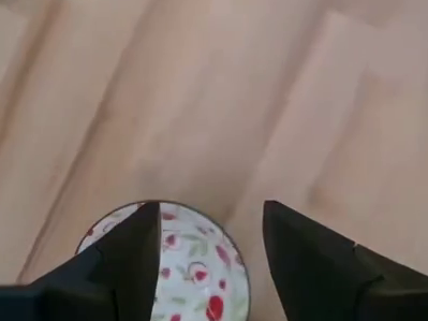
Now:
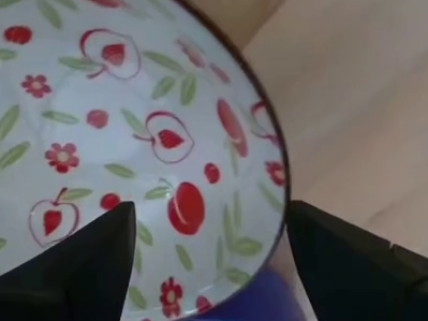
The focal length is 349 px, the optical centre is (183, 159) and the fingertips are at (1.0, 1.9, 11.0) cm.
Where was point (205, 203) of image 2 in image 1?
[223, 302]
